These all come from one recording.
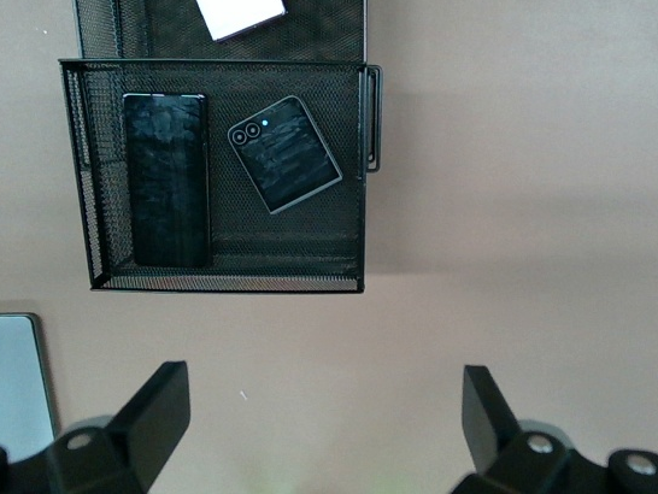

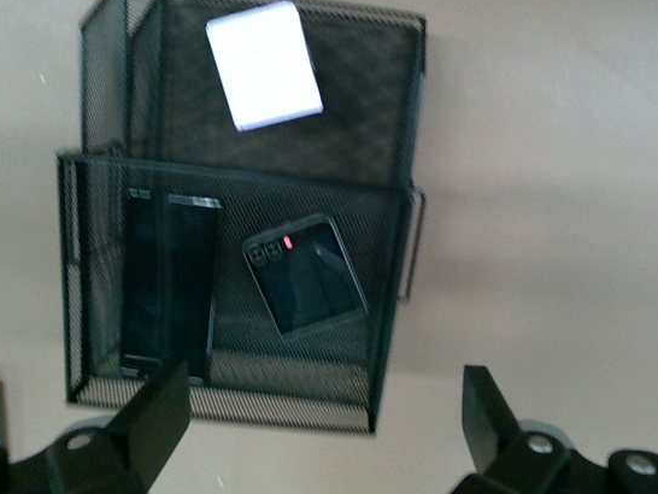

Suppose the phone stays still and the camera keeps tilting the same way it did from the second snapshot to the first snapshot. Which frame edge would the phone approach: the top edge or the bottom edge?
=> the top edge
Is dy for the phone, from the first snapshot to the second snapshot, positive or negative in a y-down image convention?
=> positive
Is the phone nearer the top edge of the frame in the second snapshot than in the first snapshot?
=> no
